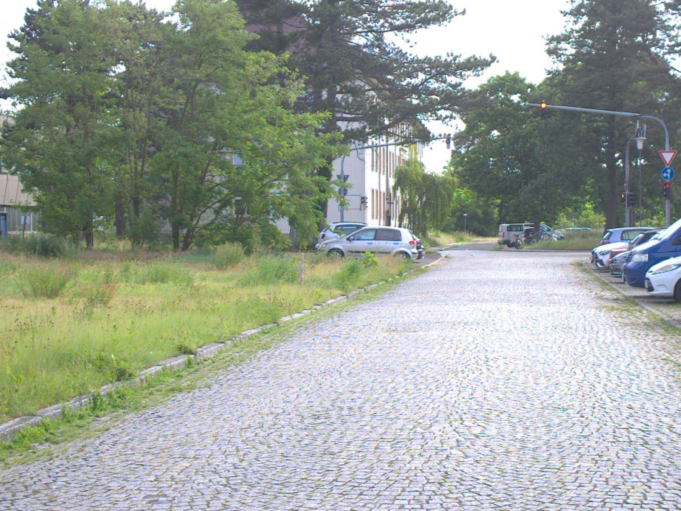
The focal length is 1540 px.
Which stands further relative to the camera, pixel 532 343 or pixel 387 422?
pixel 532 343

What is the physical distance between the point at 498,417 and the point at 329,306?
1726cm

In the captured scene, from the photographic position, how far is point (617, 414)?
1205 cm

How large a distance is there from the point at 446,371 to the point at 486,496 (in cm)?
753

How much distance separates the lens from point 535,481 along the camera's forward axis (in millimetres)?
8801

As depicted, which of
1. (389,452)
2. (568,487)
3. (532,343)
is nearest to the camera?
(568,487)

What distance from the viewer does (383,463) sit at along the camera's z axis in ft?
31.3

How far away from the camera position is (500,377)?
48.4 ft

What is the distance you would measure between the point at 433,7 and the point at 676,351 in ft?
206

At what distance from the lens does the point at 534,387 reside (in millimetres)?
13705

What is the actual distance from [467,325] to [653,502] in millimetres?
14752

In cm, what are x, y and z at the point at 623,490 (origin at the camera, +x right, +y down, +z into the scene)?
(156, 128, 848)

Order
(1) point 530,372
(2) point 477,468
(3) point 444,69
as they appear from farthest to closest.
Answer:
(3) point 444,69, (1) point 530,372, (2) point 477,468

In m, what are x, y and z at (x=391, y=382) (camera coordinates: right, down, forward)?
(0.49, 1.21, 14.86)

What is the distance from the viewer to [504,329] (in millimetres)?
22124

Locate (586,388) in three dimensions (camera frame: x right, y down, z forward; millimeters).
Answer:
(2191, 1175, 13733)

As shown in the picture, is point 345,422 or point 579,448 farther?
point 345,422

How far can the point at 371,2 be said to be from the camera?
7923 centimetres

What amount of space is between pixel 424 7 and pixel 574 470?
229ft

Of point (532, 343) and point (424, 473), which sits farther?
point (532, 343)

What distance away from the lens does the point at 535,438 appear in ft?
34.7

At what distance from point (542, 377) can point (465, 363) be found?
177 centimetres

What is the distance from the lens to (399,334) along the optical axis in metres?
21.0
